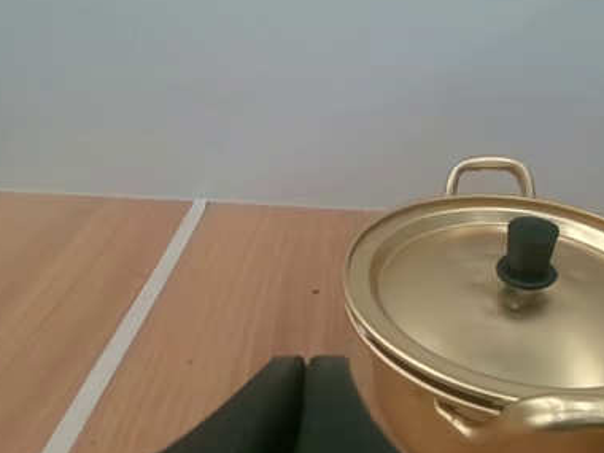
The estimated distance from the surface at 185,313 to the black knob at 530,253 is 21.3 centimeters.
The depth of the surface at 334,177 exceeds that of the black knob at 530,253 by 22.6 centimeters.
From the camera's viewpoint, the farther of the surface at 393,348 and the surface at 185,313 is the surface at 185,313.
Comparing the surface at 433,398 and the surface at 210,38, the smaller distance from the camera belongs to the surface at 433,398.
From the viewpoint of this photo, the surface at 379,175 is 48.5 centimeters away.
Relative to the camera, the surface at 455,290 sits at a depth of 27.6 centimeters.
